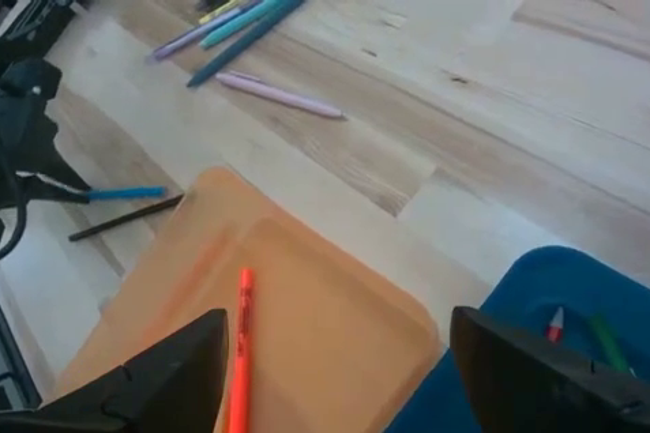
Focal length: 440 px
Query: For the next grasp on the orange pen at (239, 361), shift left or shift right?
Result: Left.
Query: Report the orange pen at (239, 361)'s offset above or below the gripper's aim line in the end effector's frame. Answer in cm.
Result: Down by 12.6 centimetres.
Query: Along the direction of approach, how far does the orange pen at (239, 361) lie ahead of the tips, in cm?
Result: 16.4 centimetres.
